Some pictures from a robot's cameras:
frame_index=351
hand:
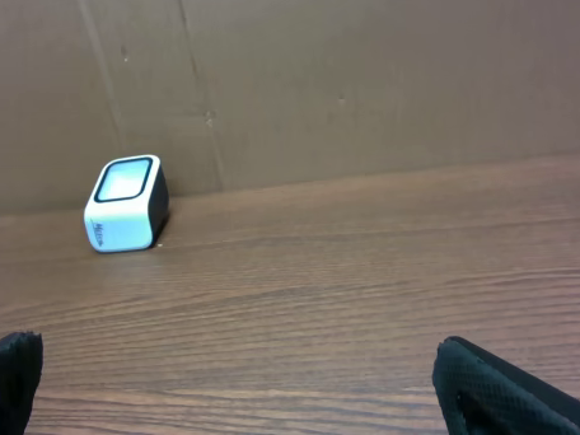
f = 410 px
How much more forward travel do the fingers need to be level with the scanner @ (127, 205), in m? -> 0.398
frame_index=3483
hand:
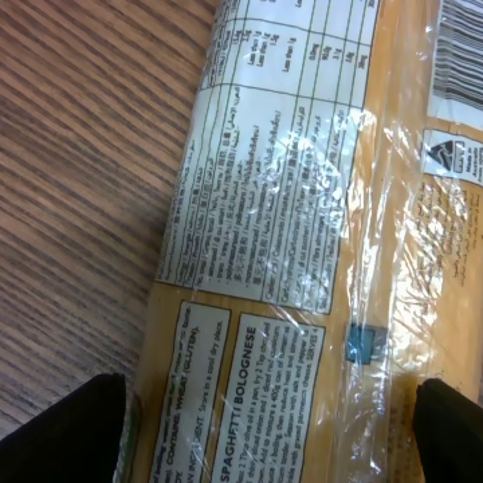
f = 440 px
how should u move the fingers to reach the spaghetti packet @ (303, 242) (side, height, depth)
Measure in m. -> right by 0.007, up by 0.031, forward by 0.014
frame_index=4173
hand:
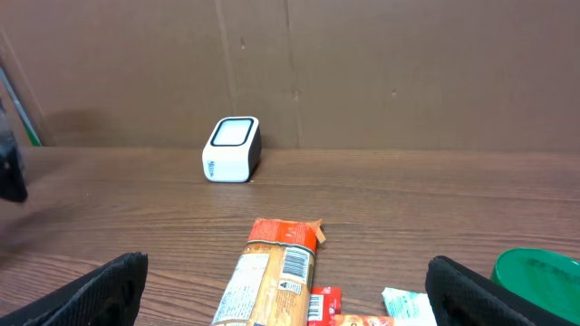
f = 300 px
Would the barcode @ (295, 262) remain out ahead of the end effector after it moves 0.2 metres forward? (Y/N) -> N.
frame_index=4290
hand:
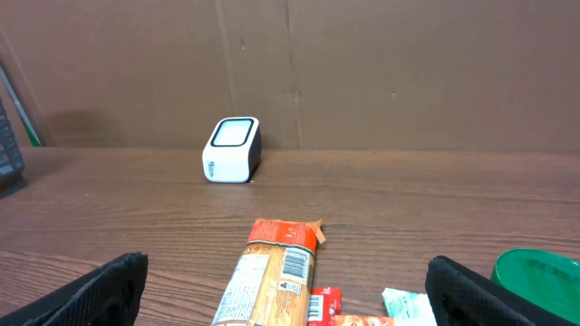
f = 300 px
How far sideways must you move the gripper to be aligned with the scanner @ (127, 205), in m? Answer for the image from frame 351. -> left by 0.143
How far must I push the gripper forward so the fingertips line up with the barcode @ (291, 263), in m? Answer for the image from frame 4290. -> 0.166
